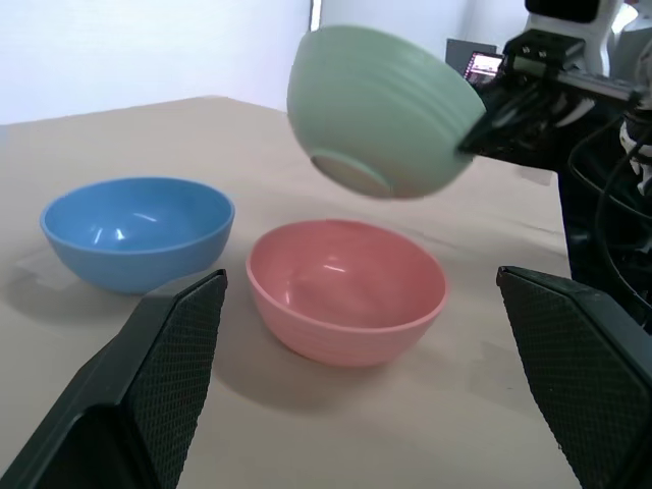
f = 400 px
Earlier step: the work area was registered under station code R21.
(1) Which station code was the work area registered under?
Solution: The work area was registered under station code R21.
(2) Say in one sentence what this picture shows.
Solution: A robot gripper holds a green bowl tilted above a table where a pink bowl and a blue bowl are sitting.
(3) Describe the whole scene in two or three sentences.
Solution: A blue bowl and a pink bowl rest on a pale tabletop, and a light green bowl is held tilted in the air by a robot arm on the right. Two black gripper fingers reach in from the lower corners of the view. The background is a plain, bright white wall.
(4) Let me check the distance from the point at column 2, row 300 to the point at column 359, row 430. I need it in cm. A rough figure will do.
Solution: About 26 cm.
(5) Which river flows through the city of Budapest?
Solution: The Danube
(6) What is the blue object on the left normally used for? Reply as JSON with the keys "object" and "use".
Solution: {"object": "blue bowl", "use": "holding or serving food"}
